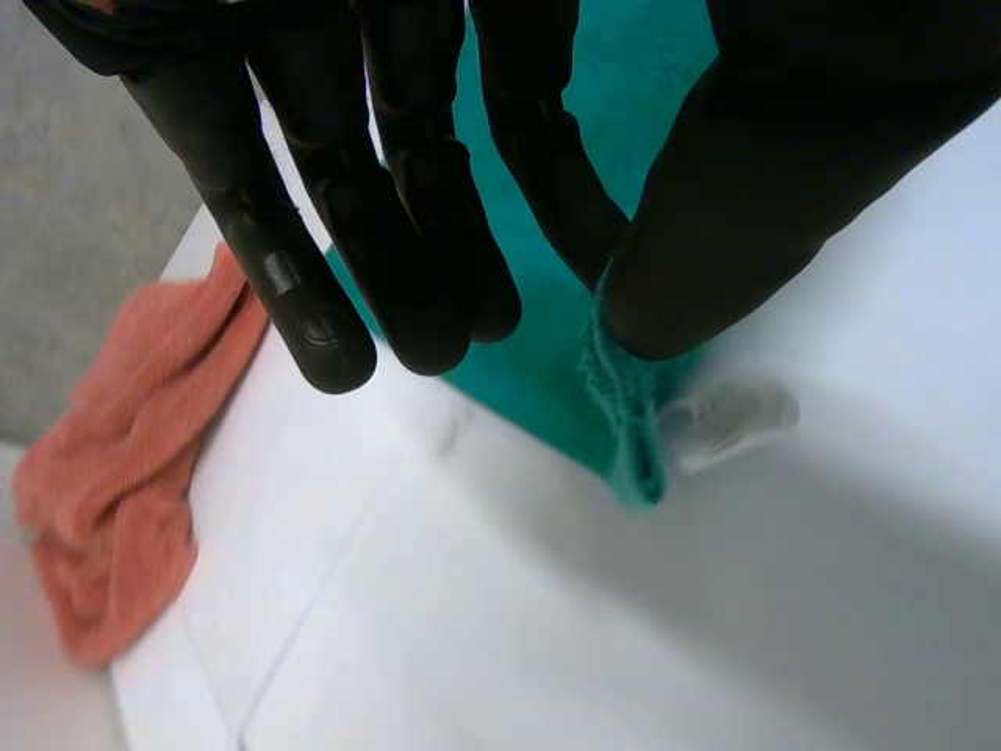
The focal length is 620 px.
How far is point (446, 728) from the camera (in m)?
0.228
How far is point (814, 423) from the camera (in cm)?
19.1
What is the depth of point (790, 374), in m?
0.203
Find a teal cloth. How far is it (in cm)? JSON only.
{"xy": [557, 379], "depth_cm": 25.4}
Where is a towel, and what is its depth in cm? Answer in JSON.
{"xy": [102, 484], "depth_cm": 40.1}
